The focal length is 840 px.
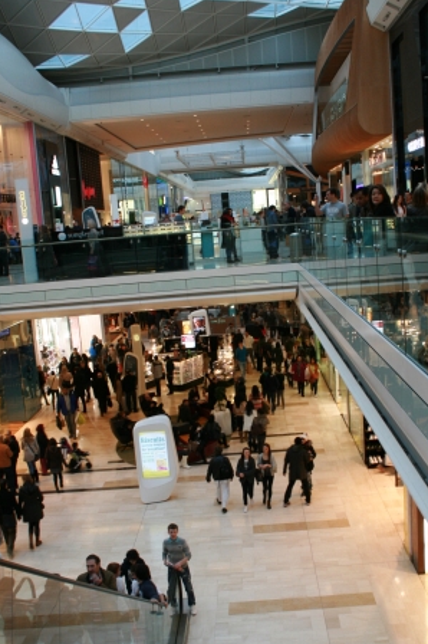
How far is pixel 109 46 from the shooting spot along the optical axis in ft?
107

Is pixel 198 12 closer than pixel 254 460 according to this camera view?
No

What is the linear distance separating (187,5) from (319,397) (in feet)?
49.1

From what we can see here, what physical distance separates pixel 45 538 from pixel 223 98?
25.1 metres

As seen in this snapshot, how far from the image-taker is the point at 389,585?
1197cm

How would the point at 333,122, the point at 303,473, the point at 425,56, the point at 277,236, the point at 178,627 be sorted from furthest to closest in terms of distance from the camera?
the point at 333,122 → the point at 277,236 → the point at 425,56 → the point at 303,473 → the point at 178,627

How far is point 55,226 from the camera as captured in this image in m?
33.6

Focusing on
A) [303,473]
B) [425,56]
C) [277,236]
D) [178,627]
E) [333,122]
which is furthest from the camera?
[333,122]

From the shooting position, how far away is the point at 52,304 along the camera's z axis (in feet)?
73.6

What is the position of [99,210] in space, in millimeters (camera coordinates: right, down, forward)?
(-5738, -5586, 42818)

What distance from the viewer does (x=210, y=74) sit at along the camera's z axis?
36.6 metres

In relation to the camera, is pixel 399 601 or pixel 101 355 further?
pixel 101 355

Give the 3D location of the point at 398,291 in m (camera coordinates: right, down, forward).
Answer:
(1.67, -0.28, 7.57)

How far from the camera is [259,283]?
74.1 feet

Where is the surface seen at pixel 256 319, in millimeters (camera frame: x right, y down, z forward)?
(1643, -77, 32414)

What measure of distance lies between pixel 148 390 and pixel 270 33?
17.1 metres

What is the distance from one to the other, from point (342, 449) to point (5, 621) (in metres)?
14.7

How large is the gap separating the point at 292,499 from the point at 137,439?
3431 millimetres

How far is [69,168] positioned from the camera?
124 feet

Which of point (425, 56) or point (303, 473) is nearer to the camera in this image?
point (303, 473)

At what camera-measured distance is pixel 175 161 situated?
6383 centimetres

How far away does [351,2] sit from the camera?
77.7 feet

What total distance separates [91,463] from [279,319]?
1579cm
